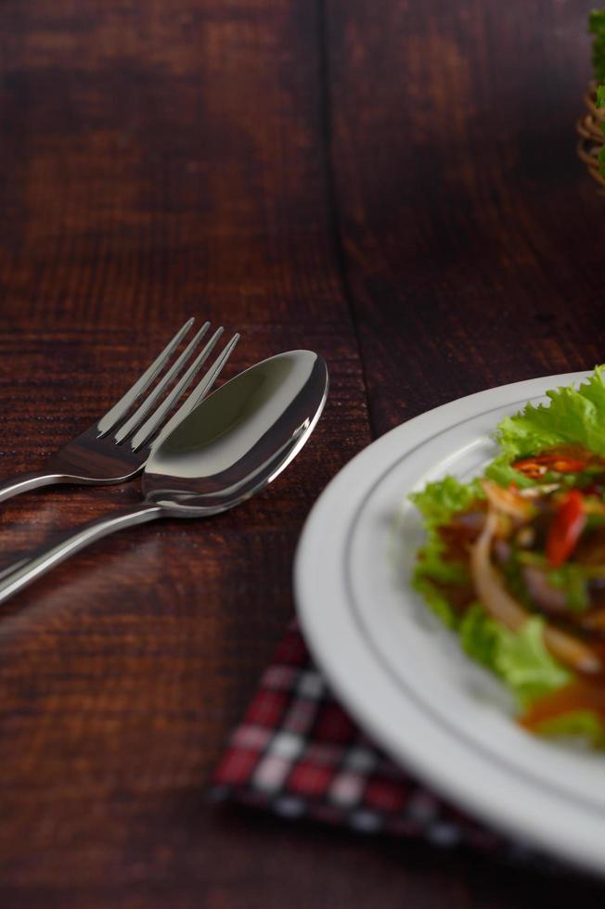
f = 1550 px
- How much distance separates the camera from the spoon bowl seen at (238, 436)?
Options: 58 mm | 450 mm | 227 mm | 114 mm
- 450 mm
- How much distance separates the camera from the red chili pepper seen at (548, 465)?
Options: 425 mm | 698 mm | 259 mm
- 425 mm
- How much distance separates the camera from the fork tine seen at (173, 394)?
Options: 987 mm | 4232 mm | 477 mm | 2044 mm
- 477 mm
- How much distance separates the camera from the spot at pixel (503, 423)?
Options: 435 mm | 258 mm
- 435 mm
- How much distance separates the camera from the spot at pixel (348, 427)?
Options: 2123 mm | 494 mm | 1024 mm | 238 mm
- 494 mm
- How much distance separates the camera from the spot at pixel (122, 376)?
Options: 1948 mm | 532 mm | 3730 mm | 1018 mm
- 532 mm
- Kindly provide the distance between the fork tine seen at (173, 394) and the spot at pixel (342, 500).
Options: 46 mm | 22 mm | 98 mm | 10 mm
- 98 mm
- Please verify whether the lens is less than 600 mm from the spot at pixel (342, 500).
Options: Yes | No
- Yes
